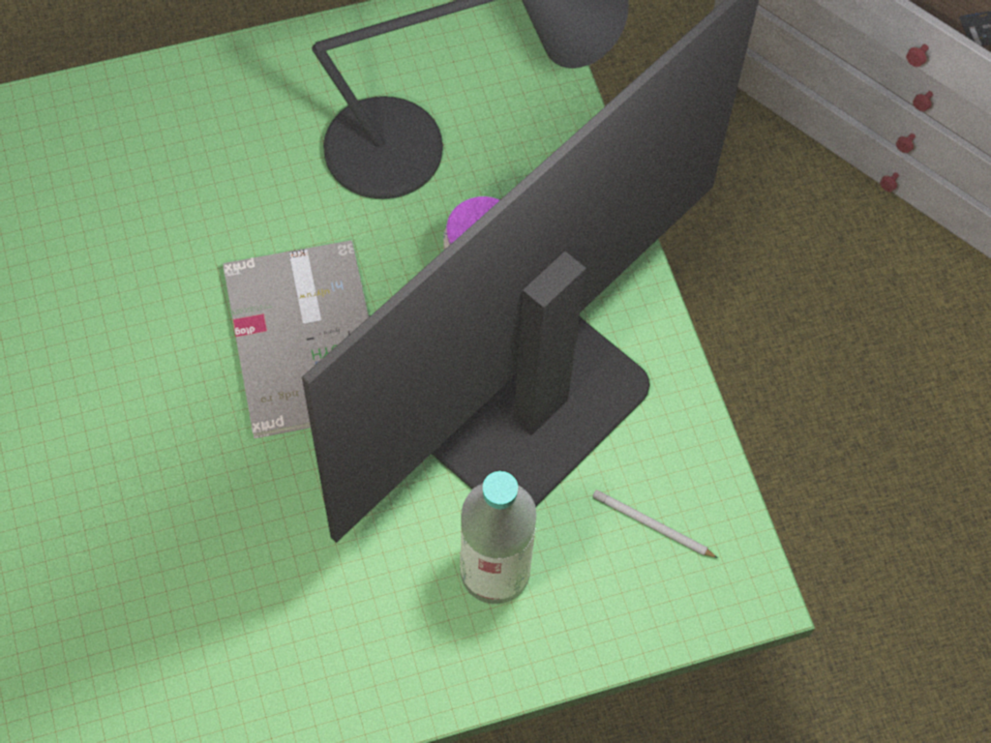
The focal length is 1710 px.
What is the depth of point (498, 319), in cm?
151.0
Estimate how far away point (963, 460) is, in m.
2.507
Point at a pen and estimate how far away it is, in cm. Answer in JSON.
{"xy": [652, 523], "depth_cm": 169.8}
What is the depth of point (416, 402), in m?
1.487
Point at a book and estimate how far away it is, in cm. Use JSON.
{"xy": [290, 325], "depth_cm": 178.4}
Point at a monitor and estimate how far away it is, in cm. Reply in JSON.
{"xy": [527, 300], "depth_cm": 151.0}
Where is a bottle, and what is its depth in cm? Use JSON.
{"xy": [496, 539], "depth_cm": 152.7}
